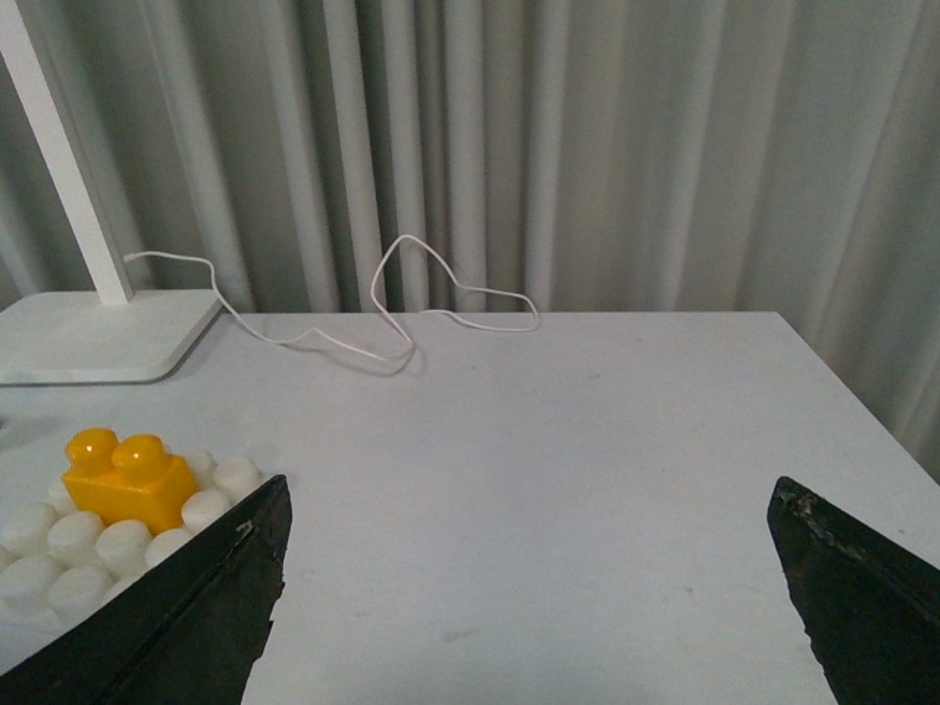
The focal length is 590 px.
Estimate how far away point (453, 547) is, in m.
0.344
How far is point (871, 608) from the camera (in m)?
0.077
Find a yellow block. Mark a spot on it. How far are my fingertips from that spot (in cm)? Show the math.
Where the fingertips would meet: at (516, 490), depth ≈ 10.0 cm
Yellow block: at (115, 481), depth ≈ 31.2 cm
Ahead = object depth − fingertip depth = 31.2 − 10.0 = 21.2 cm
Right of the fingertips ≈ -19.9 cm
Down from the fingertips ≈ 4.3 cm
Distance = √(ahead² + right² + down²) = √(21.2² + (-19.9)² + 4.3²) = 29.4 cm
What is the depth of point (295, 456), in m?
0.413
